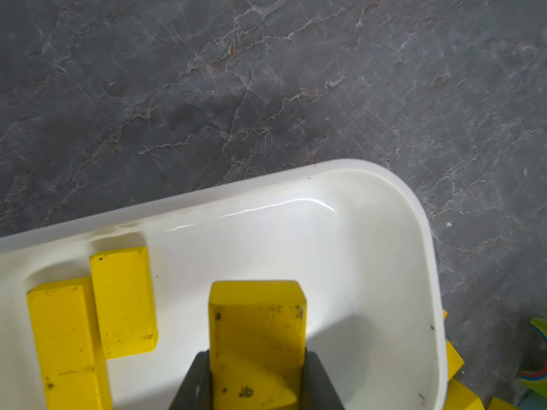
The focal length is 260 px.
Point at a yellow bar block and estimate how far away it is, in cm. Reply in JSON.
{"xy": [256, 319], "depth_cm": 8.0}
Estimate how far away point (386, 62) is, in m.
0.194
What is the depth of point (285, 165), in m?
0.186
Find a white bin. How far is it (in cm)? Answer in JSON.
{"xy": [363, 175], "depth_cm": 12.9}
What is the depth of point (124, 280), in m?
0.154
